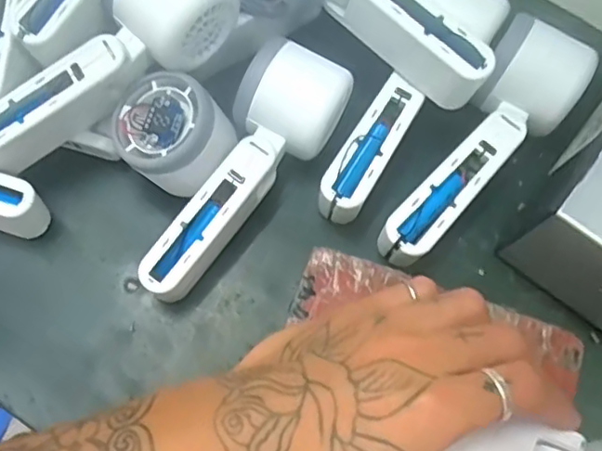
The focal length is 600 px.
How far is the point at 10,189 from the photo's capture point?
0.321m

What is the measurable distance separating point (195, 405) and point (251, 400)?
26mm

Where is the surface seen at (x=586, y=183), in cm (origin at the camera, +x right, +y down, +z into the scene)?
(13.6, -2.0, 29.6)

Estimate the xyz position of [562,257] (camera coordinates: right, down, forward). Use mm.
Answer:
(138, 17, 327)

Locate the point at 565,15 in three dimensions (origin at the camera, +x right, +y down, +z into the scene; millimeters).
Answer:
(177, -141, 415)

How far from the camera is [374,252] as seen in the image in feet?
1.179

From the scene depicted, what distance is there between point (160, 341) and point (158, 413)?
0.081 metres

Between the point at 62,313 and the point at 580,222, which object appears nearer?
the point at 580,222

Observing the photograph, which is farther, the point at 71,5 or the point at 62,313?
the point at 62,313

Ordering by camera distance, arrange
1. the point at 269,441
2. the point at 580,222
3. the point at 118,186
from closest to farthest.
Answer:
the point at 269,441 < the point at 580,222 < the point at 118,186

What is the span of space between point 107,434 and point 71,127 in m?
0.172

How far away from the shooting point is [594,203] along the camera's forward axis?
294 mm

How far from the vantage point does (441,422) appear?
232mm

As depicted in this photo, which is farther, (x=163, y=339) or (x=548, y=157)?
(x=548, y=157)

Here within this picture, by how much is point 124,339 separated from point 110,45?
0.161m

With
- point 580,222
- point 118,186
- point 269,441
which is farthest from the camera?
point 118,186

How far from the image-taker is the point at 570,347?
1.021ft

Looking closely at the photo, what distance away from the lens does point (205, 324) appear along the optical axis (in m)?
0.340

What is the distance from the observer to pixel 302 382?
24.8cm

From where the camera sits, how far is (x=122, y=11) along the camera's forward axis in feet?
1.026

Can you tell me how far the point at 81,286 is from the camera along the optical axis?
0.345m

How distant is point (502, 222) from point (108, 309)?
0.795 ft

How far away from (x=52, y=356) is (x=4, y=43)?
174 millimetres
